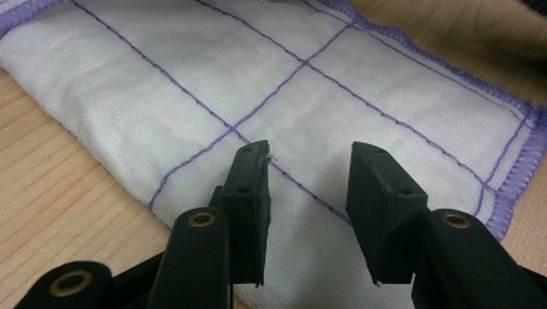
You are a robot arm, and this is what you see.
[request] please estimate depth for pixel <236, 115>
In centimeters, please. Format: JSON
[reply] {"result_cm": 12.9}
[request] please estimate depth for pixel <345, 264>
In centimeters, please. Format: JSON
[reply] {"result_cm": 10.1}
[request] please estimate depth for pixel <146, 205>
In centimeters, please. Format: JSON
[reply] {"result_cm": 10.8}
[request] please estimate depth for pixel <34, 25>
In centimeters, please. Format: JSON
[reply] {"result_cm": 12.8}
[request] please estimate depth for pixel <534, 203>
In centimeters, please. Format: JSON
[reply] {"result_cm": 11.7}
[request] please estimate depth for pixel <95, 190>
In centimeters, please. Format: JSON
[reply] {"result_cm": 11.2}
